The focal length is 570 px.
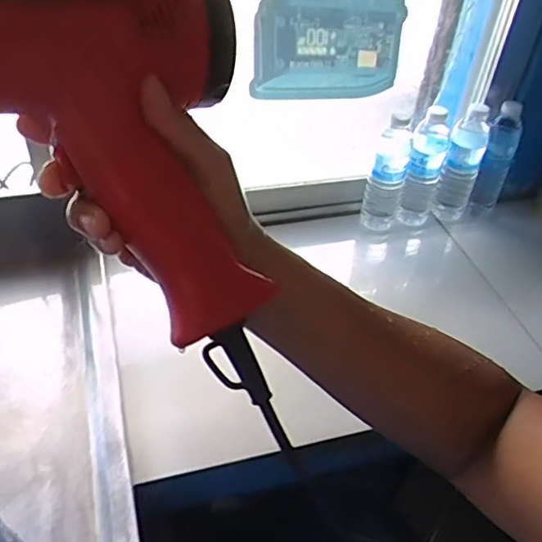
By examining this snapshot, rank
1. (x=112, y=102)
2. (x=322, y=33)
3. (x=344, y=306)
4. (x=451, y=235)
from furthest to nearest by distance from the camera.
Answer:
(x=451, y=235), (x=322, y=33), (x=344, y=306), (x=112, y=102)

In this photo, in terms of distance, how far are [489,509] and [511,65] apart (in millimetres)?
802

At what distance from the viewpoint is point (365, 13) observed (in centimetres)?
78.6

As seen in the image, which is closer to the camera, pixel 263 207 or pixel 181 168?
pixel 181 168

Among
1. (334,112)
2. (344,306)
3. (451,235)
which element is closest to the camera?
(344,306)

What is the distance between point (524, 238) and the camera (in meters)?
0.975

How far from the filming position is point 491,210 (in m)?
1.017

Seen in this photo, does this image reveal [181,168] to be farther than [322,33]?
No

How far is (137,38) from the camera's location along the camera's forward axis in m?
0.266

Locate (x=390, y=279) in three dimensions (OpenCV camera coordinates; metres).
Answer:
(0.212, 0.015, 1.014)

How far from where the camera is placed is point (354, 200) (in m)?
0.995

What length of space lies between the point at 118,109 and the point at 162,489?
20.63 inches

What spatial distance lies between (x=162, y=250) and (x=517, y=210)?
91.9 cm

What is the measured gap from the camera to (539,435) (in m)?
0.339

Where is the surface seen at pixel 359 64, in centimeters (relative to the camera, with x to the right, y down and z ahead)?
(13.1, -30.4, 84.0)

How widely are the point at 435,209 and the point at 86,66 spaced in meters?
0.847

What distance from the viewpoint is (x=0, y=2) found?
23.5cm

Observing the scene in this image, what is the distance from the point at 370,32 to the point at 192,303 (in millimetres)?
654

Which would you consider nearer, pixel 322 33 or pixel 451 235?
pixel 322 33

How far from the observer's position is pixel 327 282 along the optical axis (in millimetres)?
355

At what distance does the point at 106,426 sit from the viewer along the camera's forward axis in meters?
0.640

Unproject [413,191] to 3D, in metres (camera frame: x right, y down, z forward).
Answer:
(0.242, -0.136, 0.973)

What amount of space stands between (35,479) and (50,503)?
1.31 inches
